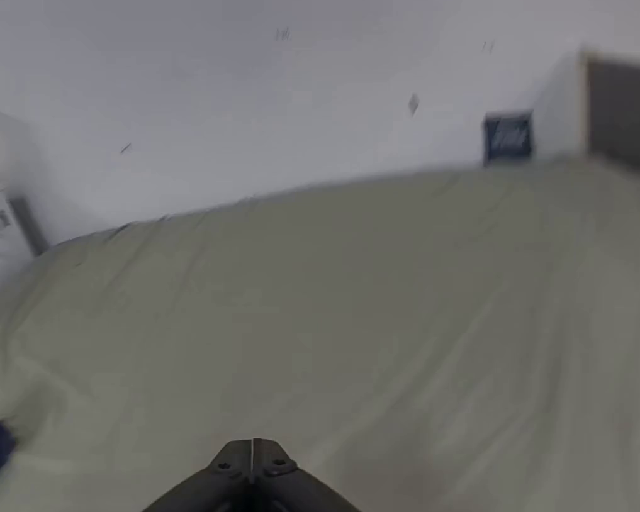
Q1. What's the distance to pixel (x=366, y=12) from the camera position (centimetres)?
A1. 90.0

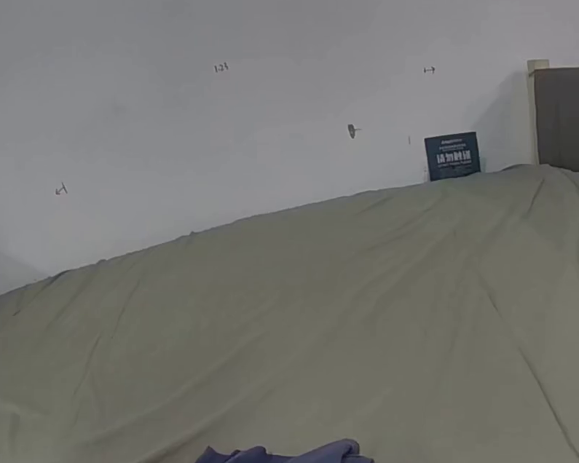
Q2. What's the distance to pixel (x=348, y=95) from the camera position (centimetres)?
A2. 122.7

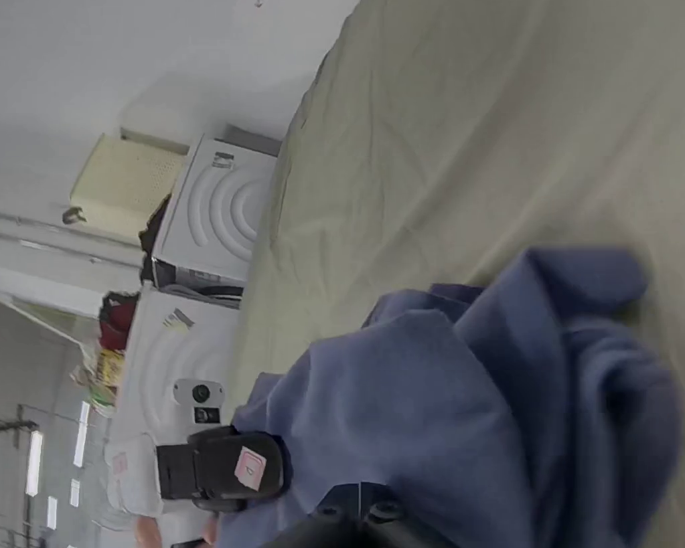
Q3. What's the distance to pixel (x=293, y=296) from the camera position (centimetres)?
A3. 49.0

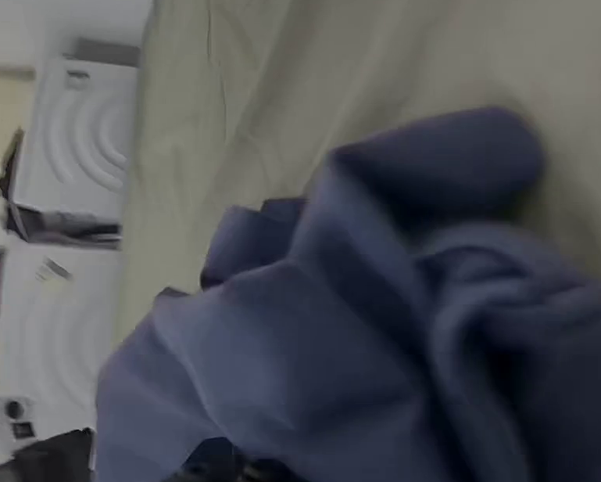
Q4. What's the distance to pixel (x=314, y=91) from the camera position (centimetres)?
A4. 14.1

